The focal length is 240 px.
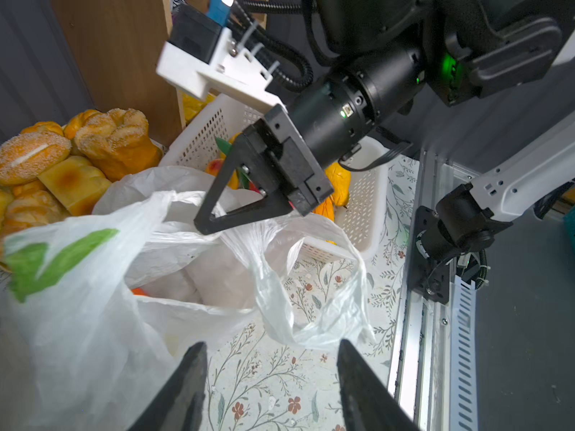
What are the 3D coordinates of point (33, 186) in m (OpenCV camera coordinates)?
(-0.417, -0.044, 0.367)

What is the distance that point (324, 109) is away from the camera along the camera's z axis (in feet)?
0.564

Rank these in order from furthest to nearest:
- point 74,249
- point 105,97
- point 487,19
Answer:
1. point 105,97
2. point 487,19
3. point 74,249

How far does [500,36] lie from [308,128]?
0.118 m

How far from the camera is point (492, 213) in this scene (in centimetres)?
36.1

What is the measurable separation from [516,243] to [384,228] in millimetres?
306

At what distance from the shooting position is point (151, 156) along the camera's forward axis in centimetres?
44.2

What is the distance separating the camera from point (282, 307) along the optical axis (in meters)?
0.179

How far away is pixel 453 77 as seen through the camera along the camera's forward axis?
0.541ft

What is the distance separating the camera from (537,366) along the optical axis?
0.421 m

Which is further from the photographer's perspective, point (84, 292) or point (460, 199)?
point (460, 199)

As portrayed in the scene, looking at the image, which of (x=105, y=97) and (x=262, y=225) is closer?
(x=262, y=225)

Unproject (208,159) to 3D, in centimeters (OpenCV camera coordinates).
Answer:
(-15.8, -10.4, 46.9)

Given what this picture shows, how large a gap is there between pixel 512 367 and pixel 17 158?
0.834 meters

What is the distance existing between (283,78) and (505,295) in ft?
1.846

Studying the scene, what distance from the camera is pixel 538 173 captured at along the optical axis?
0.321 m

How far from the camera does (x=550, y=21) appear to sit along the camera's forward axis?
14.7 cm
